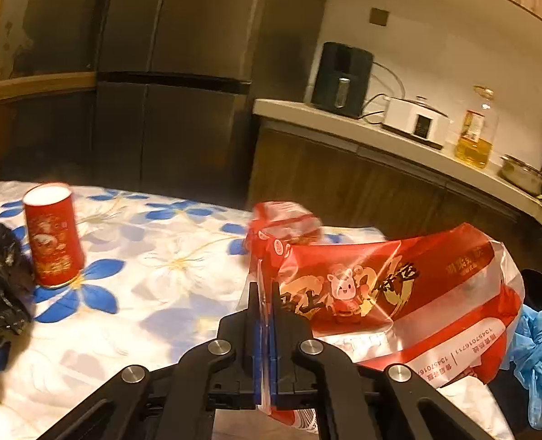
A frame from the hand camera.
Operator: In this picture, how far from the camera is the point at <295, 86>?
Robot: 44.1 inches
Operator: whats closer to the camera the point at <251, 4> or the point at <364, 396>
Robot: the point at <364, 396>
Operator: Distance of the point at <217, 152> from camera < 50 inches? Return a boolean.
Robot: true
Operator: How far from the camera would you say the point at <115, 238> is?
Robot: 11.9 inches
